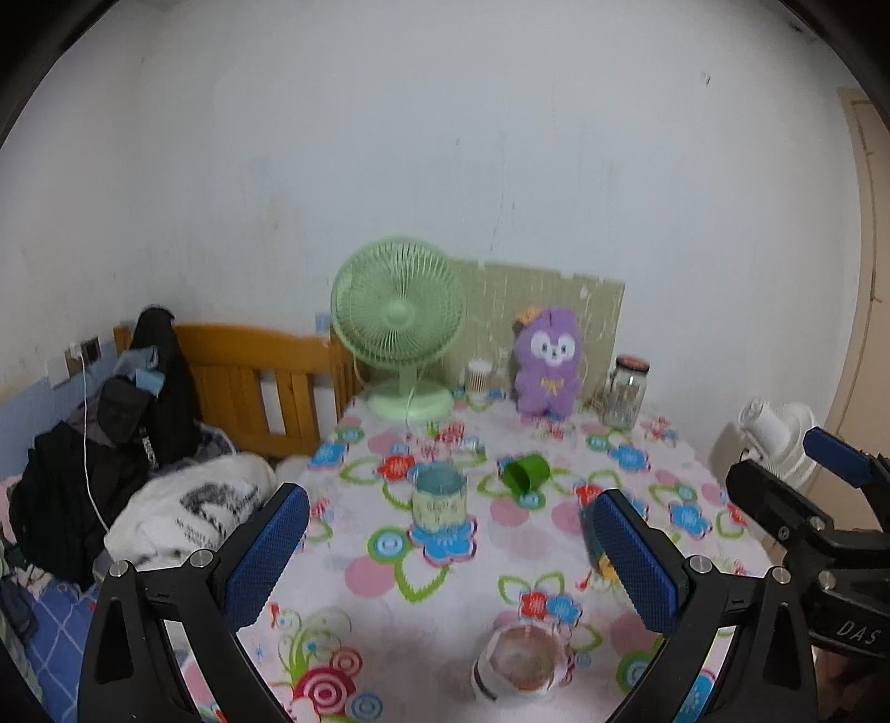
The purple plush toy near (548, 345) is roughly 12.1 centimeters across.
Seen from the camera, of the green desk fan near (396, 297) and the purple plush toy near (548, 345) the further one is the purple plush toy.
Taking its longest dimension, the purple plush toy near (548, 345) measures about 21.2 centimeters.
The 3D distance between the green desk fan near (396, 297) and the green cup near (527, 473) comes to 31.8 centimeters.
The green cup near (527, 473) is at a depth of 46.5 centimeters.
